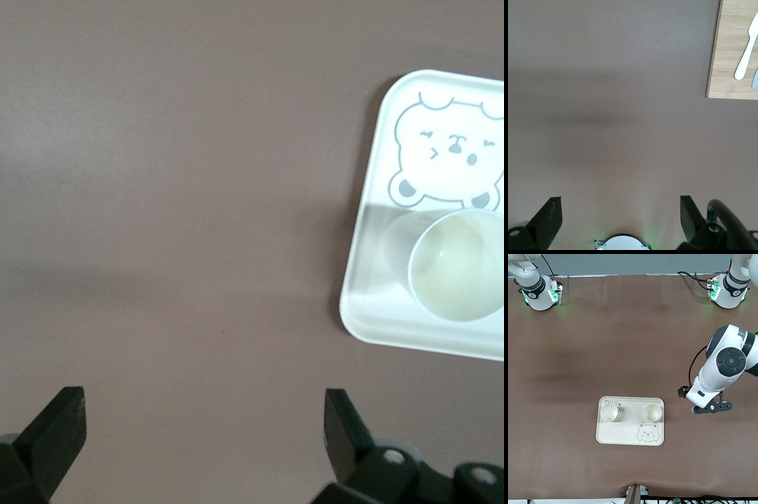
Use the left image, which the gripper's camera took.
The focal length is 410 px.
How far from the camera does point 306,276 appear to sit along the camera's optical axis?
35.2 cm

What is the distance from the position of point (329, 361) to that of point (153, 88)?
0.275 metres

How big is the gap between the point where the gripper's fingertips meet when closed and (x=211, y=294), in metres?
0.191

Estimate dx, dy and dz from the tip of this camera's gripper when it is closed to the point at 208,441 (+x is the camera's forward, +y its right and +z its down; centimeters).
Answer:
(21.5, -2.2, 11.4)

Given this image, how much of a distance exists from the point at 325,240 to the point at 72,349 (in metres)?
0.242

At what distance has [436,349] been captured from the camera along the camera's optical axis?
35.5cm

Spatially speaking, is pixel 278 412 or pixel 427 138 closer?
pixel 427 138

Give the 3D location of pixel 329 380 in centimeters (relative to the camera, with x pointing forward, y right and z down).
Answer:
(37.1, 6.9, 11.7)

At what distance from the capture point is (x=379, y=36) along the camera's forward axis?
31.8 centimetres

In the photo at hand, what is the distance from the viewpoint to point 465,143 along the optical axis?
0.334m

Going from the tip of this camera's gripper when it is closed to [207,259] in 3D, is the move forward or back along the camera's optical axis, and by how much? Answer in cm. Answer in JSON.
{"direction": "forward", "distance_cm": 18.2}

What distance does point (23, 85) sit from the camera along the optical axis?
31.3 centimetres

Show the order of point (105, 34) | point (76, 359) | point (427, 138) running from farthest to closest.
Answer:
point (76, 359)
point (427, 138)
point (105, 34)

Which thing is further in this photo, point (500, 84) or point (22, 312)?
point (22, 312)

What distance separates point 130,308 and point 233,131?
17.4cm

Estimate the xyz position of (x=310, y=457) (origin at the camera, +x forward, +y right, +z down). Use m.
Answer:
(0.385, 0.055, 0.195)

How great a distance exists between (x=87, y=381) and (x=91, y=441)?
6.2cm

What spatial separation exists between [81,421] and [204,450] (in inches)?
10.55

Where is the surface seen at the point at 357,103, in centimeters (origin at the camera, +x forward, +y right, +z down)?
(32.7, 8.3, -11.7)

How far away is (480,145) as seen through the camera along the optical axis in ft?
1.099

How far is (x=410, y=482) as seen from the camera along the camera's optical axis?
0.321 ft

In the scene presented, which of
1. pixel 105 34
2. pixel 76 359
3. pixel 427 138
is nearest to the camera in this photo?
pixel 105 34

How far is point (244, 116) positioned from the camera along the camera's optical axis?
1.065 feet

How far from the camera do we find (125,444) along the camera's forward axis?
376mm

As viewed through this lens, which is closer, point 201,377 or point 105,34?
point 105,34

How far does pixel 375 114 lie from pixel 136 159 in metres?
0.195

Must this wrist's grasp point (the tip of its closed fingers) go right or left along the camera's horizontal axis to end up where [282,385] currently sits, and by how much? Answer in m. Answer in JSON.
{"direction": "right", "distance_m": 0.047}
